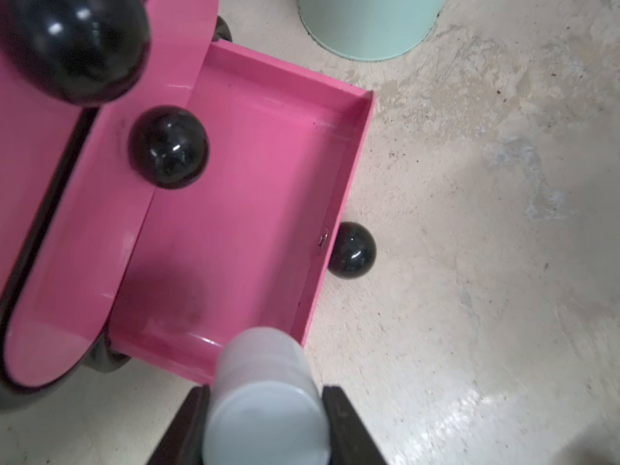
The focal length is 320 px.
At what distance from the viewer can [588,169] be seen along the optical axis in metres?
0.229

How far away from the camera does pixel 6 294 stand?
0.248 ft

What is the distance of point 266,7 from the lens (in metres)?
0.234

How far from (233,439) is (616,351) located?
23.5 centimetres

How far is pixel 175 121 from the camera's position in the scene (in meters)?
0.109

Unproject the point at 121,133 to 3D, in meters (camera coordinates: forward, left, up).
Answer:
(0.102, 0.066, 0.032)

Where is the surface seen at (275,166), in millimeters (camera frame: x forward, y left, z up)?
(200, 23, 40)

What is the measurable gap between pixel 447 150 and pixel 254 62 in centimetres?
13.7

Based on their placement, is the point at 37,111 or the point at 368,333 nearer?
the point at 37,111

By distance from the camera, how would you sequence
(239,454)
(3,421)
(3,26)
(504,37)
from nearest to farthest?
1. (3,26)
2. (239,454)
3. (3,421)
4. (504,37)

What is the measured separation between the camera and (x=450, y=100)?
0.756 ft

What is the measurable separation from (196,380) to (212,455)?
9.2 centimetres

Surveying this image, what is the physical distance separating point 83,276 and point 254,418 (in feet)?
0.257

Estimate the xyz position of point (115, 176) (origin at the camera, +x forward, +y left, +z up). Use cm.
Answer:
(10.6, 7.0, 1.9)

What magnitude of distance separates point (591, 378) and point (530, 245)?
0.074m

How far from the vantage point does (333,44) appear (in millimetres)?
224

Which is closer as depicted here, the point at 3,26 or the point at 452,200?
the point at 3,26

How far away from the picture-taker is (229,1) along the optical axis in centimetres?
23.3

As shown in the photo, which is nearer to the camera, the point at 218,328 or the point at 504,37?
the point at 218,328

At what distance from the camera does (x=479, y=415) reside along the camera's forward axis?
19.7cm

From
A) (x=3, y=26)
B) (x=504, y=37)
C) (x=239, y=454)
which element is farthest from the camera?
(x=504, y=37)

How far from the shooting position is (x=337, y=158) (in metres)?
0.207

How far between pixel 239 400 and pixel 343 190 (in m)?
0.121
